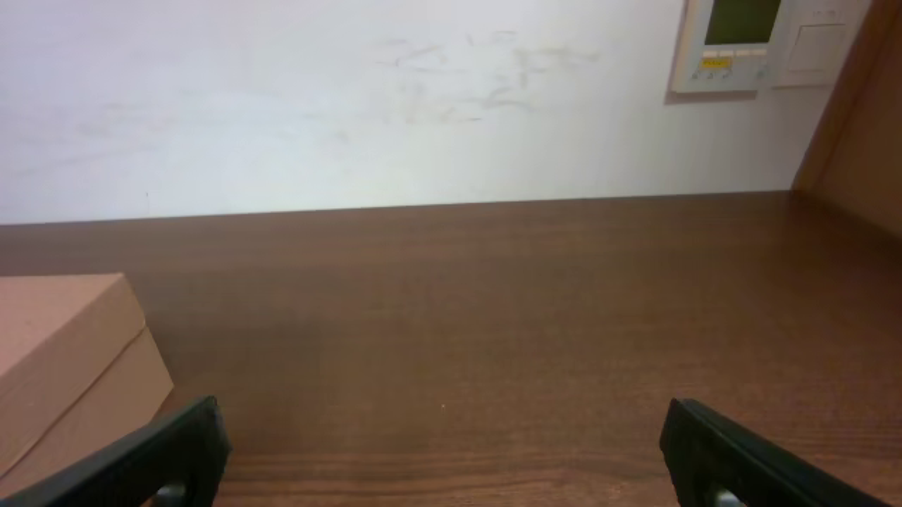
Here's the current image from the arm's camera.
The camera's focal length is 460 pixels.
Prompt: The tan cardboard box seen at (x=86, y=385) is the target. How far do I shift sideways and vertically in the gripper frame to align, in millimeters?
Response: 203 millimeters left; 103 millimeters down

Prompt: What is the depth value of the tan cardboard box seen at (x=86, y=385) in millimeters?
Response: approximately 254 millimeters

